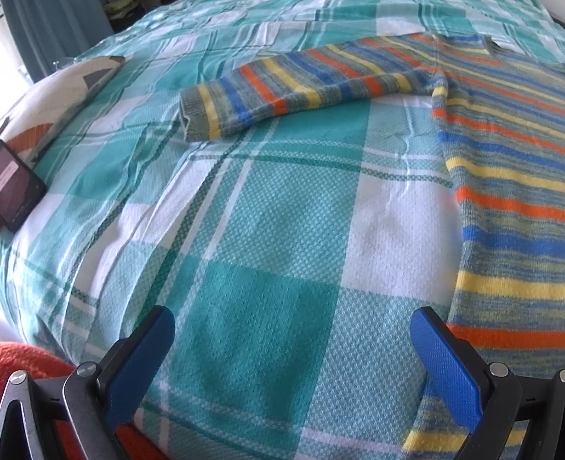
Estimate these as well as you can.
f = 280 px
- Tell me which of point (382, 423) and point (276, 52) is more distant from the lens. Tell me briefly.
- It's point (276, 52).
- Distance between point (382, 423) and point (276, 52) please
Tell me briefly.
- Best guess: 354 mm.
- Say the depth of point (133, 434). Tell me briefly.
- The depth is 112 mm.
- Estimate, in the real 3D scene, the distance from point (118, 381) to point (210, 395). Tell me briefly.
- Roughly 69 mm in a straight line.
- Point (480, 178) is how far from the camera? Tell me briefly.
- It's about 150 mm away.
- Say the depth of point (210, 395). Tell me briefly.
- Point (210, 395) sits about 119 mm away.
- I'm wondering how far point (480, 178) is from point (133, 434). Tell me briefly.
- It's about 260 mm.
